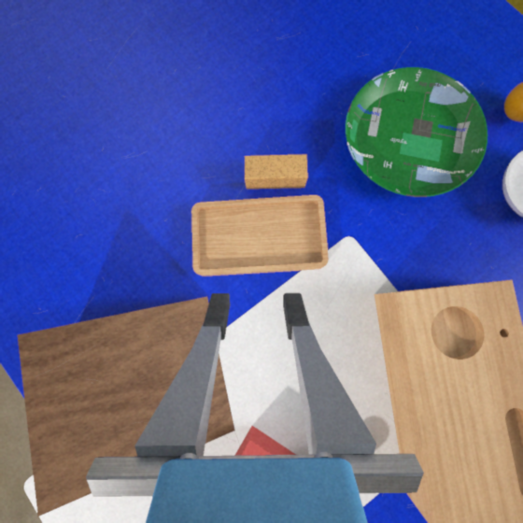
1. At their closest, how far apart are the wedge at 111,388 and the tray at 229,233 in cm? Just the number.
2
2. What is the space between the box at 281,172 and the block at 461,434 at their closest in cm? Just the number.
14
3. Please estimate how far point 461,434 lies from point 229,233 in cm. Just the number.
28
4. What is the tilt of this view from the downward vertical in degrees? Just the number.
8
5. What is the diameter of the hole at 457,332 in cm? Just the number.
5
